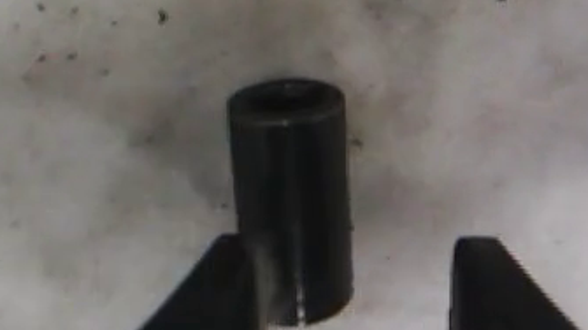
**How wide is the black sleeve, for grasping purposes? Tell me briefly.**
roughly 0.017 meters

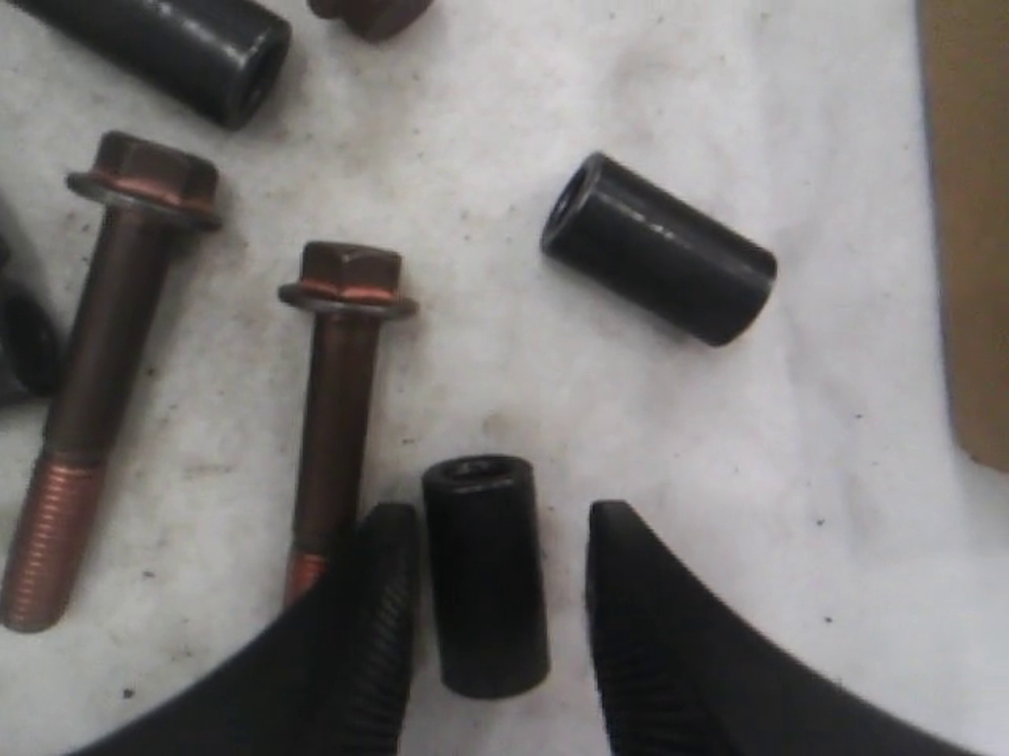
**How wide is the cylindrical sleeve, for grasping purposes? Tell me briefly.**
roughly 0.017 meters

